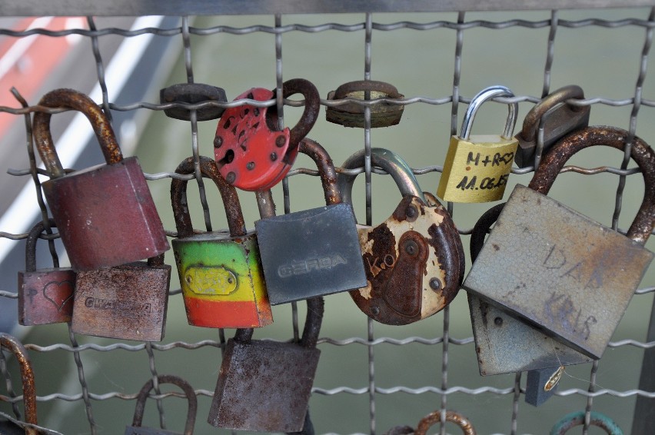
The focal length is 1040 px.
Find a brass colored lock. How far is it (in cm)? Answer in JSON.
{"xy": [405, 250], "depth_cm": 58.3}
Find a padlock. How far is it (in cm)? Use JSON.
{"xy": [98, 195], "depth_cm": 55.3}
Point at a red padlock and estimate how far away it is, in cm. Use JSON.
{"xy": [262, 137], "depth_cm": 55.5}
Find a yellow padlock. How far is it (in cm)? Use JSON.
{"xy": [480, 156], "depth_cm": 56.1}
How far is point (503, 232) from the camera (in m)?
0.57
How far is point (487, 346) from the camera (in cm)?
59.7
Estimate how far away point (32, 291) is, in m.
0.61
